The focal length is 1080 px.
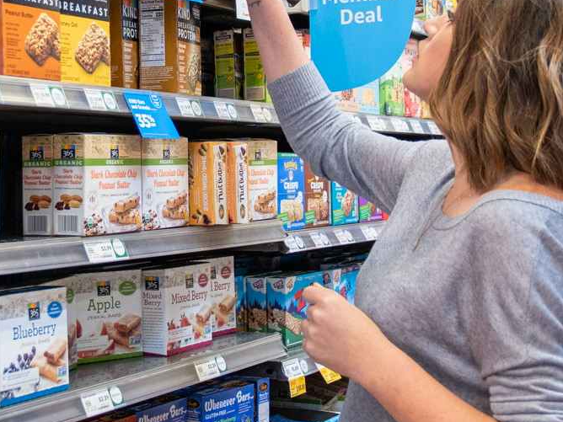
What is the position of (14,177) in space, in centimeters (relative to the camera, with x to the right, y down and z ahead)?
(-66, -8, 262)

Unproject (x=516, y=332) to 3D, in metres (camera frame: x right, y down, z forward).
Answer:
(0.30, 0.15, 1.45)

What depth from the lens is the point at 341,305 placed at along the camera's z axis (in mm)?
1585

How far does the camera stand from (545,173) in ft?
5.05

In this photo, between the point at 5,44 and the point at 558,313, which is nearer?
the point at 558,313

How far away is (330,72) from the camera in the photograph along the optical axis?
2.69 metres

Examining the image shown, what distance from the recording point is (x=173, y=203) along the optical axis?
101 inches

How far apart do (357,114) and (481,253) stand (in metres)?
1.92

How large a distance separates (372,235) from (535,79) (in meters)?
1.91

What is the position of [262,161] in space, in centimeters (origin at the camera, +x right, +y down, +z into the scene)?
(-5, -13, 285)

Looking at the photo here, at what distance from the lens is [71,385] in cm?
228

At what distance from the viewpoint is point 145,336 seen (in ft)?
8.67

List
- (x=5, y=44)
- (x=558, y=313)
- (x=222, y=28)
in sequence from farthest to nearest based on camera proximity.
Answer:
(x=222, y=28) → (x=5, y=44) → (x=558, y=313)

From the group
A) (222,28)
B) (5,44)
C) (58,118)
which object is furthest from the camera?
(222,28)

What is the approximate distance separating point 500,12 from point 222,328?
1517 mm

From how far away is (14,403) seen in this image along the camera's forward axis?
2.10 metres

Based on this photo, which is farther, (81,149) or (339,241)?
(339,241)

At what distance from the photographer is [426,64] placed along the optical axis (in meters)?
1.95

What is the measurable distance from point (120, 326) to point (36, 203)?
41cm

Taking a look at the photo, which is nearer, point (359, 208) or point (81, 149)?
point (81, 149)

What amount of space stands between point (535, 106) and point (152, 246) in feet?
3.63

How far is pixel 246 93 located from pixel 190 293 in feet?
2.09

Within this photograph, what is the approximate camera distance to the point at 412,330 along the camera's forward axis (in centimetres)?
162
